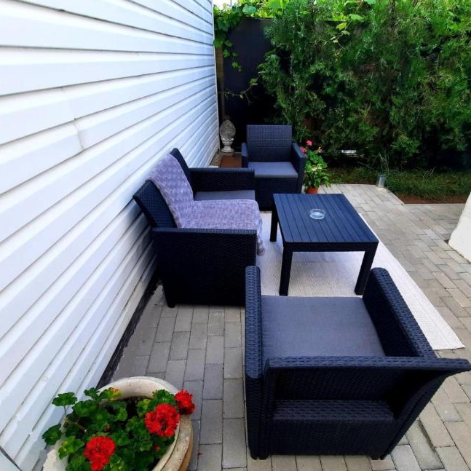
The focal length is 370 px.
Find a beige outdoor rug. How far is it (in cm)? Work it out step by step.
Pixel: (345, 281)
Endpoints: (264, 252), (461, 343)
Size in pixels = √((461 − 264)² + (343 − 252)²) = 217 px
Actual size ≈ 112.9 cm
Depth = focal length × actual size / size in pixels = 370 × 112.9 / 217 = 192.5 cm
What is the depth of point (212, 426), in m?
1.207
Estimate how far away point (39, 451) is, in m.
0.983
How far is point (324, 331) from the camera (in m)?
1.162
